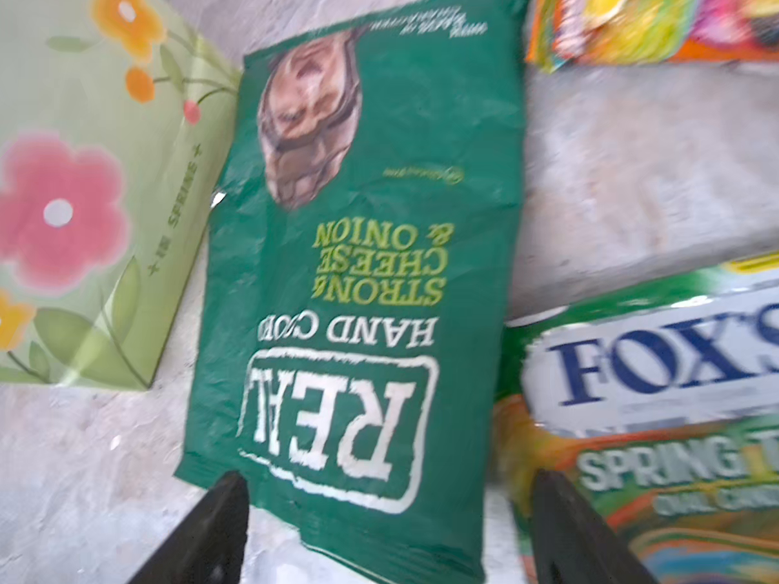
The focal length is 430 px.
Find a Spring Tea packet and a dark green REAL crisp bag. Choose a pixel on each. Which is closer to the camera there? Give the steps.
Spring Tea packet: at (748, 404), depth ~ 13.4 cm
Dark green REAL crisp bag: at (365, 216), depth ~ 20.9 cm
Depths: 13.4 < 20.9
Closer to the camera: Spring Tea packet
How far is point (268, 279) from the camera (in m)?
0.231
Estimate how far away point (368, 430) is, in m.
0.168
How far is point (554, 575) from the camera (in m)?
0.081
